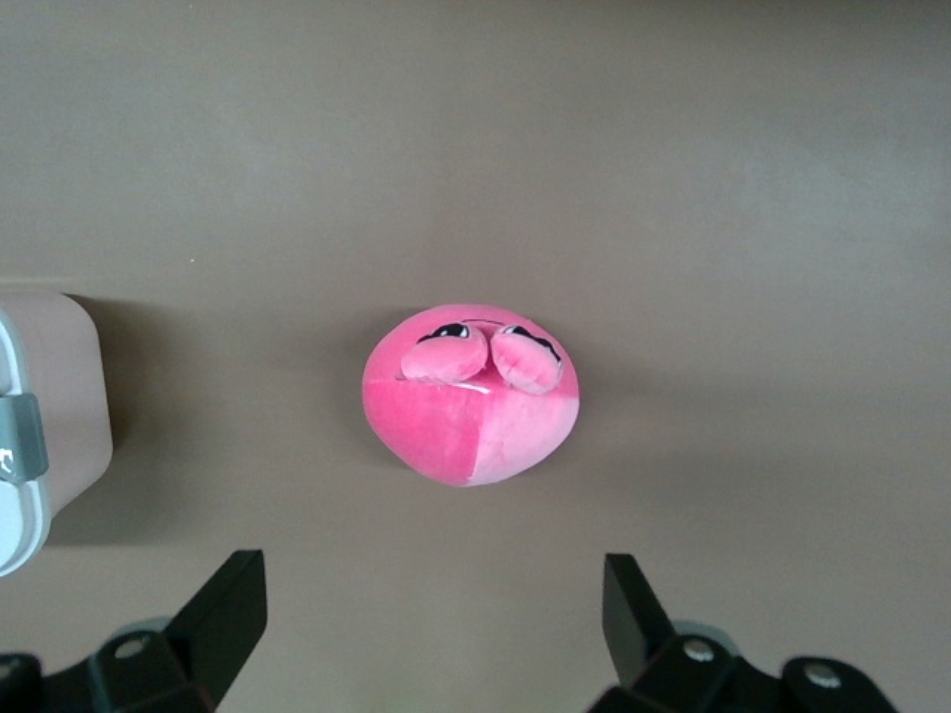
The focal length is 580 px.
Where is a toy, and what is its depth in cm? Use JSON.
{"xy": [470, 389], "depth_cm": 42.5}
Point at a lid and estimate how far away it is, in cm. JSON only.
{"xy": [24, 505], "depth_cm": 43.1}
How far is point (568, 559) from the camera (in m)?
0.610
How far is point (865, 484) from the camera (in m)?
0.600
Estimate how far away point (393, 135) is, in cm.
52.3
